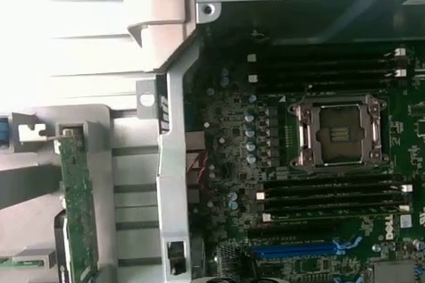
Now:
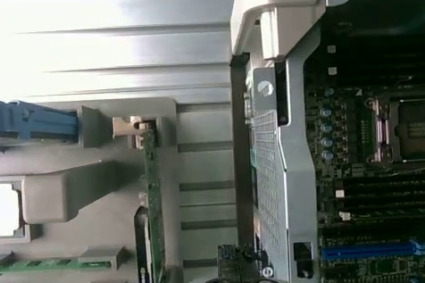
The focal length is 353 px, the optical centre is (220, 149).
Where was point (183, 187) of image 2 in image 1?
[118, 189]
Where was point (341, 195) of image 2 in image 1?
[261, 197]
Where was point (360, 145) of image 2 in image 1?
[284, 150]
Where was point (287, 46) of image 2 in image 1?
[161, 61]
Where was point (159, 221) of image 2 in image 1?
[84, 222]
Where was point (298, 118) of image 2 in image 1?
[178, 126]
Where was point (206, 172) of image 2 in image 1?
[139, 175]
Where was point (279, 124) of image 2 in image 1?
[161, 132]
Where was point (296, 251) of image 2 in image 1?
[171, 250]
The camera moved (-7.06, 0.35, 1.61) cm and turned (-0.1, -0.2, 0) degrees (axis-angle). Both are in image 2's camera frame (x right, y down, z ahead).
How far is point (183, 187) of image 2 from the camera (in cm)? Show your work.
Same point in image 1: (118, 189)
Lens distortion: small
With the camera's turn undone = (118, 189) rotated by (0.1, 0.2, 0) degrees = (119, 188)
Disparity in x = 119 - 183 = -64 px
Pixels from centre = 119 - 220 = -101 px
Depth = (focal length × move right - pixels from centre × move ahead) / disparity = (353 × (-7.06) - (-101) × 1.61) / (-64) = (-2492.18 - (-162.61)) / (-64) = -2329.57 / (-64) = 36.4 cm
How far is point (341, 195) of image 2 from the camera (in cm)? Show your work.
Same point in image 1: (261, 197)
Lens distortion: small
With the camera's turn undone = (261, 197) rotated by (0.1, 0.2, 0) degrees = (262, 196)
Disparity in x = 262 - 341 = -79 px
Pixels from centre = 262 - 220 = 42 px
Depth = (focal length × move right - pixels from centre × move ahead) / disparity = (353 × (-7.06) - 42 × 1.61) / (-79) = (-2492.18 - 67.62) / (-79) = -2559.8 / (-79) = 32.4 cm
